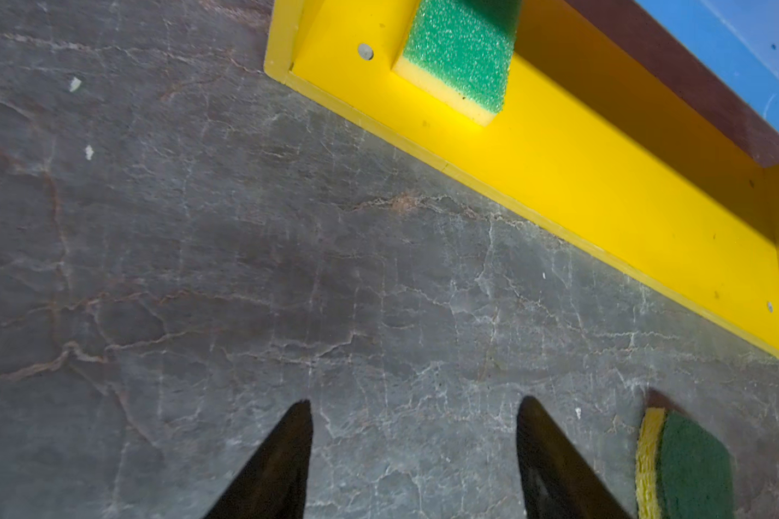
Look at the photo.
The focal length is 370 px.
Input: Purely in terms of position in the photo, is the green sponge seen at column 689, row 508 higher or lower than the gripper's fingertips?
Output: lower
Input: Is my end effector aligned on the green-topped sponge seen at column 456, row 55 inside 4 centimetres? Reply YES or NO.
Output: NO
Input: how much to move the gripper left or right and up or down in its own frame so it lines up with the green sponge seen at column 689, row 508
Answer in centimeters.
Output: 16.5 centimetres right, 16.0 centimetres down
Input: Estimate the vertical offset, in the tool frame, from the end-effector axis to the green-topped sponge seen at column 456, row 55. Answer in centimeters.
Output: 6.5 centimetres up
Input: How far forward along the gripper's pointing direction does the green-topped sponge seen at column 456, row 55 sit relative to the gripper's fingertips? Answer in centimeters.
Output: 17.0 centimetres
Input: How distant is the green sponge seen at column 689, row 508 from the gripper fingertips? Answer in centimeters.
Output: 23.7 centimetres
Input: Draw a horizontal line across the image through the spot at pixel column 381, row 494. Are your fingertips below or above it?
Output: above
